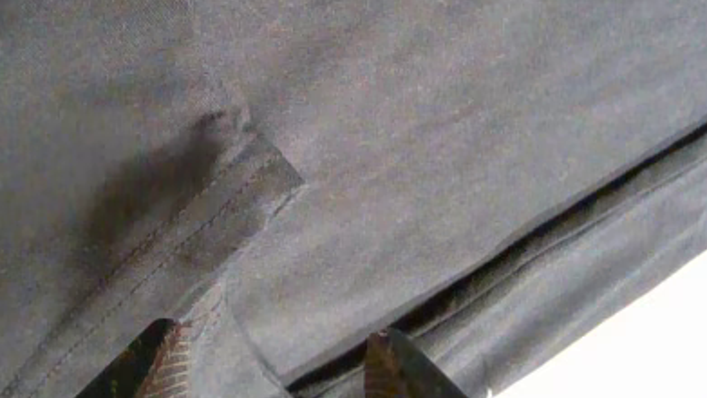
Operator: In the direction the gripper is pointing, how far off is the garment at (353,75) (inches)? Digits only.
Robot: 3.5
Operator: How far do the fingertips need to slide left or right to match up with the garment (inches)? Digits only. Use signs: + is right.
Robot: +0.8
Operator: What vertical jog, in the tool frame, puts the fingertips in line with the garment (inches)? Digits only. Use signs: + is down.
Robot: -0.6
